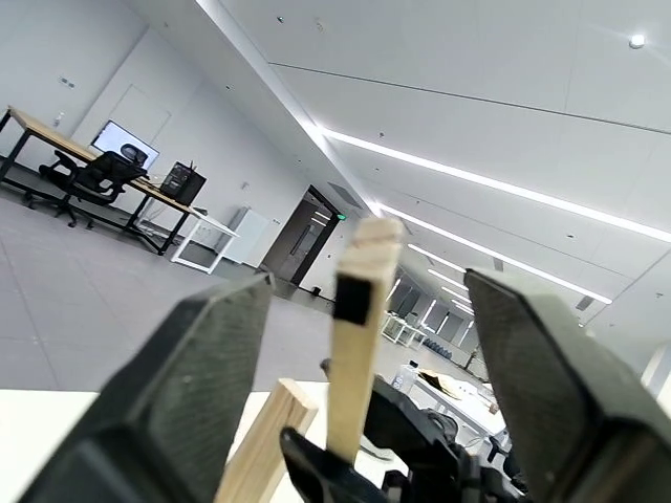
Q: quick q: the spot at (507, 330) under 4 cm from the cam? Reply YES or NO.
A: NO.
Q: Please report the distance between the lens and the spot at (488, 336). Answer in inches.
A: Depth: 3.3 in.
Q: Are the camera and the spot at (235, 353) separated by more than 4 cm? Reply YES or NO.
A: YES.
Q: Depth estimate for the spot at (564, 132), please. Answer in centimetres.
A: The depth is 215.7 cm.
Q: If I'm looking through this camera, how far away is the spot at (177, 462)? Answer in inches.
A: About 2.2 in.
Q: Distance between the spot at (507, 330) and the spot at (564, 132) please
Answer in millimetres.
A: Around 2696 mm.
